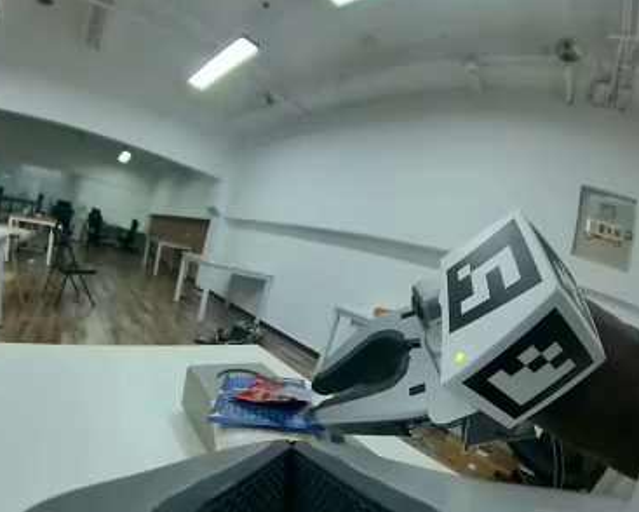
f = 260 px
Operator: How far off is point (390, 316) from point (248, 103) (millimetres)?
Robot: Approximately 4639 millimetres.
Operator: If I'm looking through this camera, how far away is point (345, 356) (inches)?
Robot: Estimated at 8.3 inches.
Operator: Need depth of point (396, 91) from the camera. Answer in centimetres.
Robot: Close to 283.7 centimetres.
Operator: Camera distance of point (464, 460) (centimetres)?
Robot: The depth is 140.1 centimetres.
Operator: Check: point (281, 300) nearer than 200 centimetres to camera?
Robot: No
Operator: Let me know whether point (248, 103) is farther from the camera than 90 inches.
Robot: Yes
